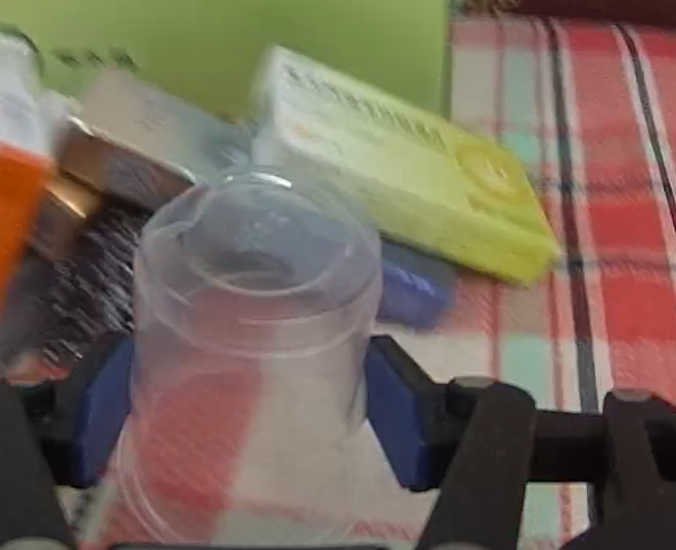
whether pixel [3, 152] is farther from the viewer than pixel [37, 223]
Yes or no?
no

So how far away from us is pixel [651, 499] in this picture? Answer in cm. Round it. Just the number.
7

camera to pixel [67, 3] distance pls
Answer in cm. Round it. Just the number.
33

Compute the depth of pixel [354, 318] in camera coordinates. Answer in cm. Round it. Just the number.
14

camera to pixel [4, 124] distance pls
Answer in cm. Round it. Just the number.
20

Using depth, how far is pixel [651, 499] from pixel [4, 124]? Answer in cm. Round it. Just the number.
20

Could you estimate how far pixel [615, 185] is from the camera? Answer in cm. Round it. Just the number.
32

how far between pixel [615, 185] and pixel [354, 318]
Answer in cm. Round it. Just the number.
23

